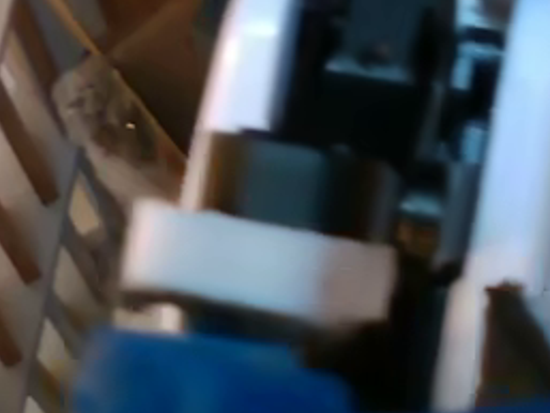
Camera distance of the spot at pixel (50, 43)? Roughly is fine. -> 4.1 m
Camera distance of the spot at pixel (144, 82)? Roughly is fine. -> 3.7 m
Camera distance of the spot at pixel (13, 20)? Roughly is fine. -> 4.0 m
